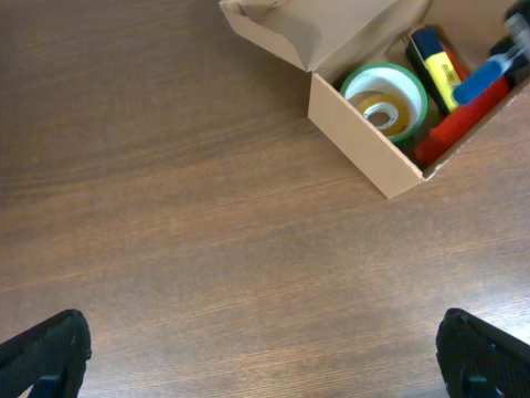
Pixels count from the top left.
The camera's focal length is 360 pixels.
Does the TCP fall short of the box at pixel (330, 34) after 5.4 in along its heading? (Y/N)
Y

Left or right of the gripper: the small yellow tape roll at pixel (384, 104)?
right

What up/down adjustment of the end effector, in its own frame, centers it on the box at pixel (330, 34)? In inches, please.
up: 2.5 in

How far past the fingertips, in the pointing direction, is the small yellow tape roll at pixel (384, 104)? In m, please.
0.337 m

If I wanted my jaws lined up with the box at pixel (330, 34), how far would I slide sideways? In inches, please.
right: 2.3 in

